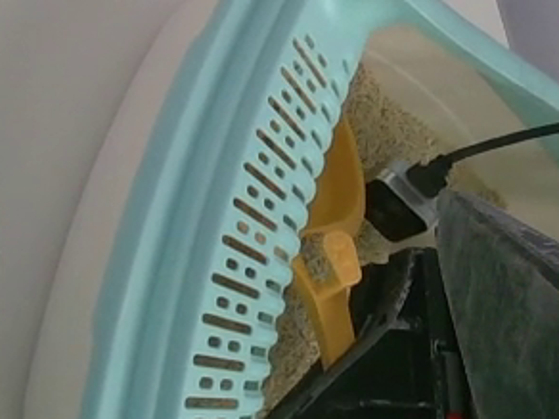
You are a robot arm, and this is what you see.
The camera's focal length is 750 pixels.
What is the distance between the camera and the point at <175, 289>? 26.6cm
What is the distance between the camera and the point at <253, 186>? 28.7cm
What is the distance between the camera and the point at <320, 379>? 36.6cm
What is the distance between the camera and the point at <276, 360>? 44.4cm
What is the distance between the camera and the point at <221, 131>? 28.1cm
What is the distance between the camera and the point at <368, 418>? 36.7cm
Find the distance between the point at <175, 289> and the point at <221, 131>. 6.1cm
